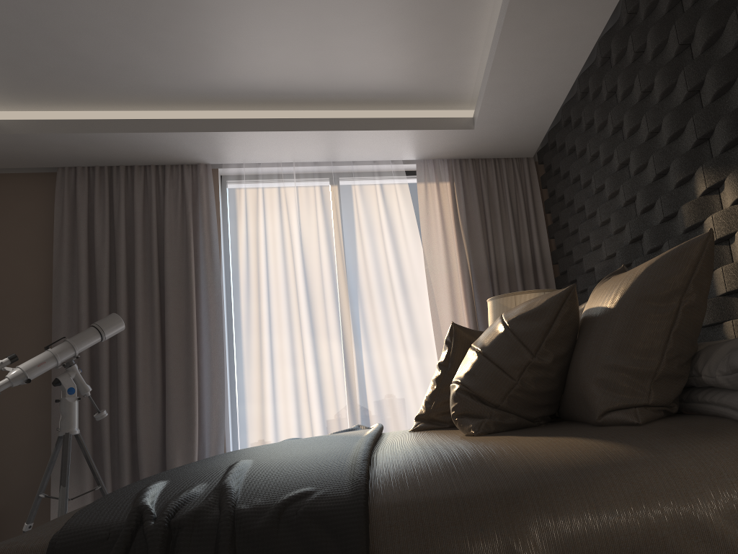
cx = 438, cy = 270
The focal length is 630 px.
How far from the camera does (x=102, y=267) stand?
4155mm

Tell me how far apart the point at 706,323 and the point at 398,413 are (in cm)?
253

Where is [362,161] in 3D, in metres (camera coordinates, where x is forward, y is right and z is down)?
(4.78, -0.57, -0.82)

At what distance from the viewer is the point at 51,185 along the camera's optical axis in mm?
4332

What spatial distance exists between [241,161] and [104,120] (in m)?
0.92

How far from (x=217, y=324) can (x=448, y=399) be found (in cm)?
247

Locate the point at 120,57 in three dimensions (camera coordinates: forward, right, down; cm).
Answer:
(340, -170, -114)

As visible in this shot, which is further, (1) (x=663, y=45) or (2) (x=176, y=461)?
(2) (x=176, y=461)

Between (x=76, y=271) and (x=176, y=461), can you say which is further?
(x=76, y=271)

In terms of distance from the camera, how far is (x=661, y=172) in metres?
2.81

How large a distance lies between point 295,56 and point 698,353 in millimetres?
2786

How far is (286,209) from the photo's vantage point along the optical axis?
14.9 ft

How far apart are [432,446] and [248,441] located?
297cm

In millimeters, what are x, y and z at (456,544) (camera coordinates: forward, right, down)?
(1138, 31, 491)

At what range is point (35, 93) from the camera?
12.0ft

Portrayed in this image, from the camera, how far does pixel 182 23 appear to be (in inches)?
125

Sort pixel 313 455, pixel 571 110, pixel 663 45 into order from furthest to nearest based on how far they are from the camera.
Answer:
pixel 571 110 → pixel 663 45 → pixel 313 455

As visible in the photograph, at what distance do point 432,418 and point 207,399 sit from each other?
7.57 feet

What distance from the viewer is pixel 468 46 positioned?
3663 millimetres

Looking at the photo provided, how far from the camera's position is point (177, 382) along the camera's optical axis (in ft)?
13.3

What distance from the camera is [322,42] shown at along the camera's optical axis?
346 cm

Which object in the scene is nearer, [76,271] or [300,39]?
[300,39]

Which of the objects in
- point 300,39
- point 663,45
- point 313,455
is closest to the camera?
point 313,455
